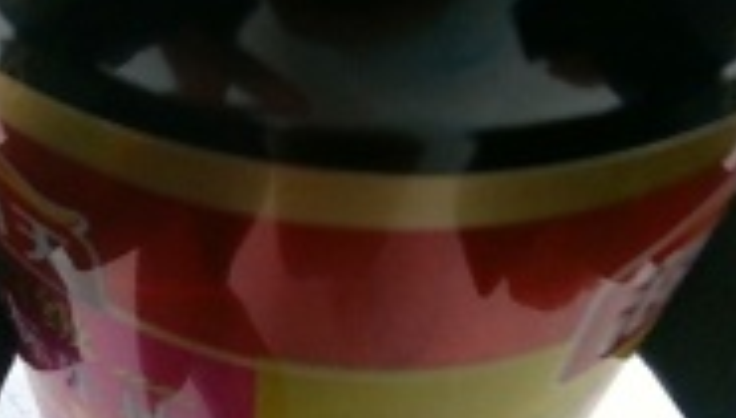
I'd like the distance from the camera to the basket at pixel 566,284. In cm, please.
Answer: I can't find the basket in this picture.
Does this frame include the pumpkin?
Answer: No
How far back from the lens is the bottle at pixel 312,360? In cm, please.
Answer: About 6.6 cm.
